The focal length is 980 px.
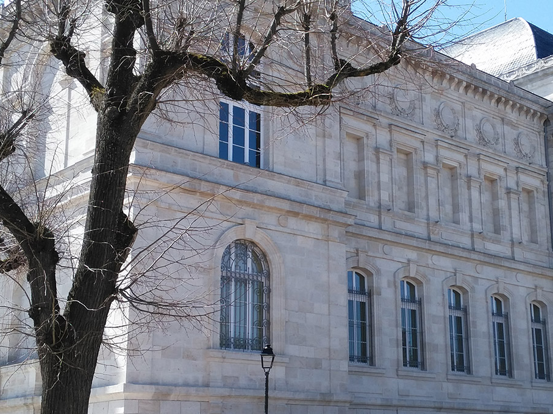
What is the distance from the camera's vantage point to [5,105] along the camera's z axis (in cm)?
2191

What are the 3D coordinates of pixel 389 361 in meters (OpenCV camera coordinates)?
(2.82, 3.89, 24.34)

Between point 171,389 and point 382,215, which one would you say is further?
point 382,215

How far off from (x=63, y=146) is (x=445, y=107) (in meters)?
11.9

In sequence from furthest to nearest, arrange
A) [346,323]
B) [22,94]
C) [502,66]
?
[502,66], [346,323], [22,94]

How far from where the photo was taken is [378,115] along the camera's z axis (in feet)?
86.1

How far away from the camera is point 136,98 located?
9.68 meters

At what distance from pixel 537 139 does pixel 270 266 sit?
14.0 meters

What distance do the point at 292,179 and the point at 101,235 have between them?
40.6ft

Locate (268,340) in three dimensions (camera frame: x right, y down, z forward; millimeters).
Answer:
(-158, 2767, 20372)

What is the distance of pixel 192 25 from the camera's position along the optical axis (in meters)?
10.6

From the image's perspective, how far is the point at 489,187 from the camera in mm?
29532

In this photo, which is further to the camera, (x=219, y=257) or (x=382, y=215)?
(x=382, y=215)

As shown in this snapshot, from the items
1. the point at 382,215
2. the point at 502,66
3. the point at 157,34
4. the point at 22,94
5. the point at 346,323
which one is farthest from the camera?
the point at 502,66

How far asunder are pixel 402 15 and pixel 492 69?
81.3ft

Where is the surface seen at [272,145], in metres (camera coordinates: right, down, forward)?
(-0.09, -1.35, 21.62)

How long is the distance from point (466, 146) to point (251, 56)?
56.1ft

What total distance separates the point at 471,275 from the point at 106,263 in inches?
760

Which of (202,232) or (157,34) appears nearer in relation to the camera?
(157,34)

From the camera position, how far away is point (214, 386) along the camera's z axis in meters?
19.0

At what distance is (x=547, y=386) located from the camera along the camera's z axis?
93.3 ft

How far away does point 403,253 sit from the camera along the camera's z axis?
2563 cm

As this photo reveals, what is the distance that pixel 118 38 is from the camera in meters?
10.2
